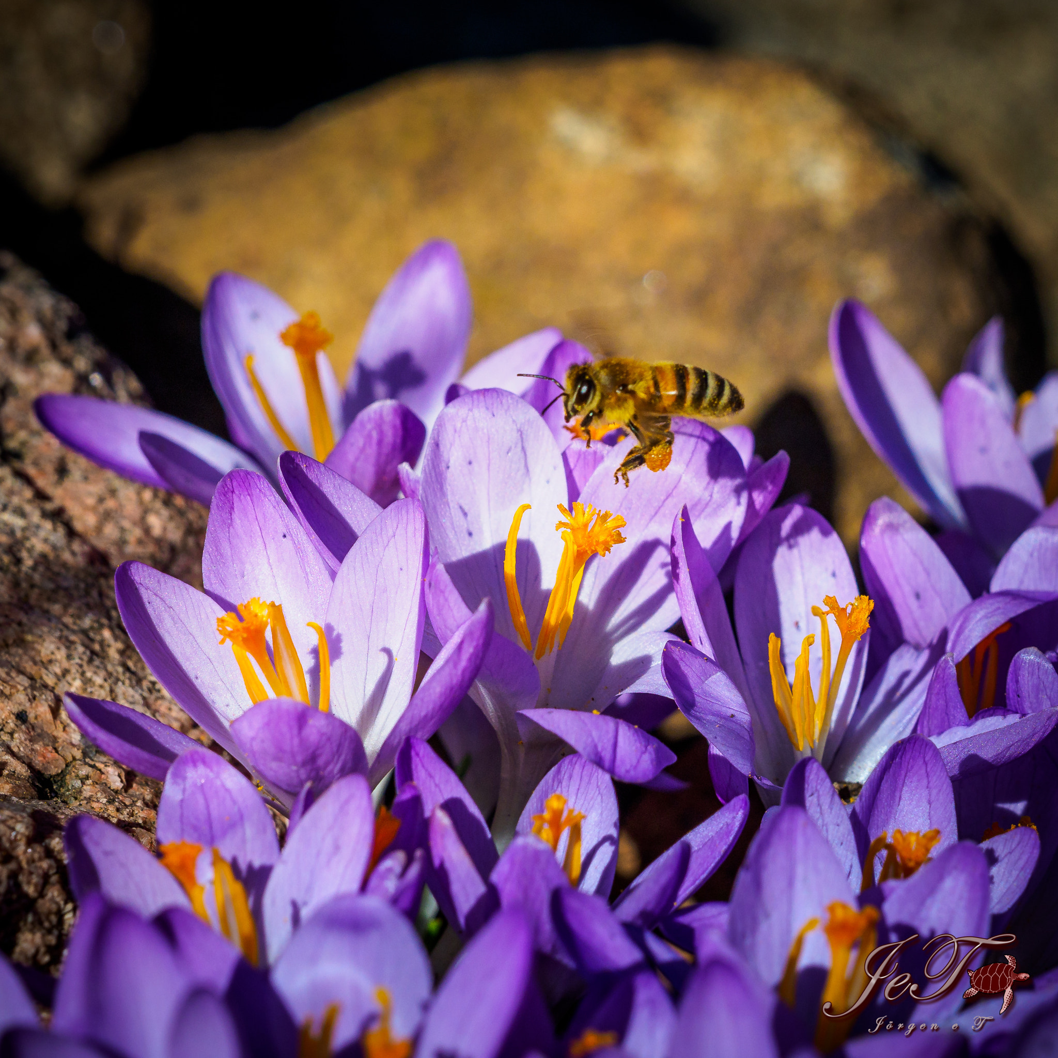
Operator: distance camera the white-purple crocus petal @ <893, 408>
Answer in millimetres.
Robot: About 130 millimeters.
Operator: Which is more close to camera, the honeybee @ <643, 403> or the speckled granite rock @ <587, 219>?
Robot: The honeybee.
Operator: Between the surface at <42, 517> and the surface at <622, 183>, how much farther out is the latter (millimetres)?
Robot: About 40 millimeters.
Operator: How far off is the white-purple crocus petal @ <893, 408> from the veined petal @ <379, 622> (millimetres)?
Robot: About 57 millimeters.
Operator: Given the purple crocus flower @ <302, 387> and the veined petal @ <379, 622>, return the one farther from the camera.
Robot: The purple crocus flower.
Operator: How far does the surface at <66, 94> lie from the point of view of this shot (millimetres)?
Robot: About 175 millimeters.
